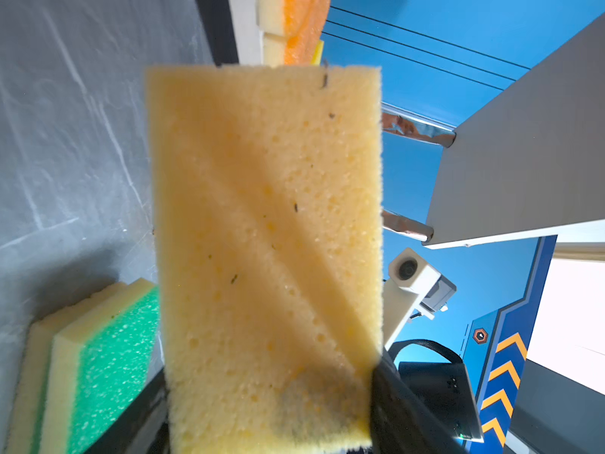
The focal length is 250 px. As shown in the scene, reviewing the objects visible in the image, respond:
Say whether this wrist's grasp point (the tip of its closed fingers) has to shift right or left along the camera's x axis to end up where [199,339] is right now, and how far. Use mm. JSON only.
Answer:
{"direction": "left", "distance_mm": 19}

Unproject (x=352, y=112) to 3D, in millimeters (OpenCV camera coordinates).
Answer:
(14, -32, 77)

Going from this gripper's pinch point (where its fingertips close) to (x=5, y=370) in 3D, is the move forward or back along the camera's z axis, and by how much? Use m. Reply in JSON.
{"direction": "forward", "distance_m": 0.020}

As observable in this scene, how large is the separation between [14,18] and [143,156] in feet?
0.32

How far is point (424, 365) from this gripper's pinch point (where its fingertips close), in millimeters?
231

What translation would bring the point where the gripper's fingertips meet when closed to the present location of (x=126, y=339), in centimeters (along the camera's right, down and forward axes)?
(-9.6, 1.5, 5.1)

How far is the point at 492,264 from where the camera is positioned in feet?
2.88

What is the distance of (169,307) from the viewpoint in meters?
0.07

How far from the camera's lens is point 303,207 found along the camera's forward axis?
76mm

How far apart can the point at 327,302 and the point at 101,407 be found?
0.516ft

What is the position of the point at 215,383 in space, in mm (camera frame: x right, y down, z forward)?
(-27, 44, 75)

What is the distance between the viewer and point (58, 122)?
104mm

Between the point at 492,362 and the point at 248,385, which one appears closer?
the point at 248,385

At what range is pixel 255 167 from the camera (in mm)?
72

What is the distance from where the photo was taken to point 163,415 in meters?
0.07

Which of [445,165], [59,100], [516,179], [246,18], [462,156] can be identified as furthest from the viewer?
[445,165]

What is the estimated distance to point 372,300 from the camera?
0.08 m

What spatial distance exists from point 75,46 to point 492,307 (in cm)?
109.1

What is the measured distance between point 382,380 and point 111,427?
7.5 centimetres

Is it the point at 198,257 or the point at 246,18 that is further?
the point at 246,18

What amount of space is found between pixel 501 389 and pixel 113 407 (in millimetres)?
1112

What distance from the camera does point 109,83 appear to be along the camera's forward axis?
0.407ft

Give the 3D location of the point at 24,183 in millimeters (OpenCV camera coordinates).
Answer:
(-121, -18, 97)

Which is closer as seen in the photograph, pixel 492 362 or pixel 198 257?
pixel 198 257

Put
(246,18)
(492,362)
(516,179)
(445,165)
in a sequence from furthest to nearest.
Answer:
(492,362)
(445,165)
(516,179)
(246,18)

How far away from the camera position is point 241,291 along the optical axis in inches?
2.92

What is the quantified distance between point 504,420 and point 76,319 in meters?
1.20
